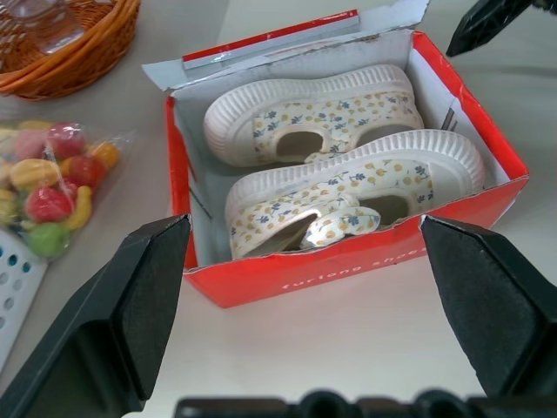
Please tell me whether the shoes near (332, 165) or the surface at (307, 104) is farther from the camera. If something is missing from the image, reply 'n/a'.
the surface at (307, 104)
